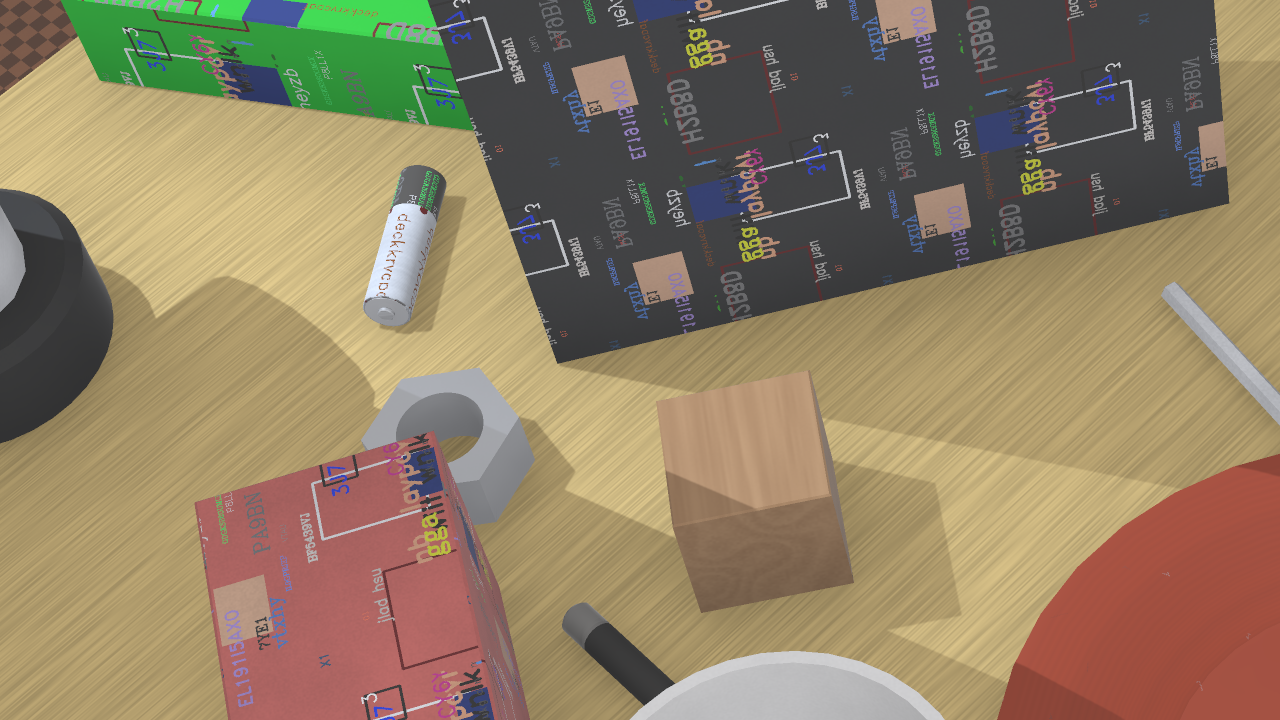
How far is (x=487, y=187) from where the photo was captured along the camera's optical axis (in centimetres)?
92.9

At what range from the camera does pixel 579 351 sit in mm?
878

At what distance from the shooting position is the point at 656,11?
0.78 meters

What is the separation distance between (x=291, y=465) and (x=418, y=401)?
0.05 metres

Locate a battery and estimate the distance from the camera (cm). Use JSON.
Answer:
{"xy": [405, 246], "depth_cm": 90.2}

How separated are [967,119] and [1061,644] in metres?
0.14

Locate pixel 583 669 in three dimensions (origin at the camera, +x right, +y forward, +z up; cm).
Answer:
(-1.5, 81.7, -8.1)

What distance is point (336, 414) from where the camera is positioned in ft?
2.91

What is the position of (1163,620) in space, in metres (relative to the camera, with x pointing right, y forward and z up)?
(0.131, 0.779, -0.065)

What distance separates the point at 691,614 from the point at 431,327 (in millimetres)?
132

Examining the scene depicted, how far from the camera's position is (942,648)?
31.46 inches

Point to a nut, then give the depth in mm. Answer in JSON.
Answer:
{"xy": [461, 416], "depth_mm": 865}

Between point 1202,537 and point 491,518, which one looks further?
point 491,518

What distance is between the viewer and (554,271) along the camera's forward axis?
0.85 metres

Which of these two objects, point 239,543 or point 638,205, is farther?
point 638,205

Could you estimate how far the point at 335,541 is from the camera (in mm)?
766

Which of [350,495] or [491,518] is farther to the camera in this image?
[491,518]

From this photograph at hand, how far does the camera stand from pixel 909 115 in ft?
2.70

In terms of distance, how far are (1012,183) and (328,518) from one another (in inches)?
8.42
